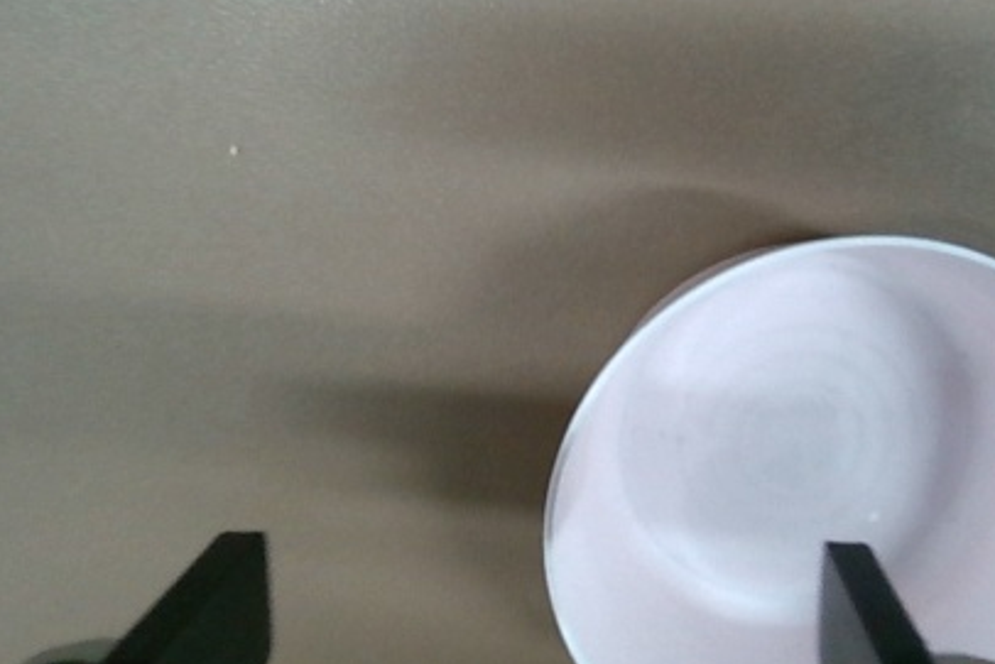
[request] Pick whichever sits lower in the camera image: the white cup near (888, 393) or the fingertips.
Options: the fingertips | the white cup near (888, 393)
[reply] the fingertips
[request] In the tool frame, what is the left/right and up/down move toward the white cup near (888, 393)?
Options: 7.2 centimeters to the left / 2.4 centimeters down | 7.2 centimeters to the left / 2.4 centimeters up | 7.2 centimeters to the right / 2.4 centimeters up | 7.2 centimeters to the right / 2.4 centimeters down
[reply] 7.2 centimeters to the right / 2.4 centimeters up
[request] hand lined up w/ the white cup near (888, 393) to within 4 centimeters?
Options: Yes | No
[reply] No
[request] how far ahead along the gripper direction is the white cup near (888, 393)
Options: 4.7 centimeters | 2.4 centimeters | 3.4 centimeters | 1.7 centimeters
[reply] 4.7 centimeters
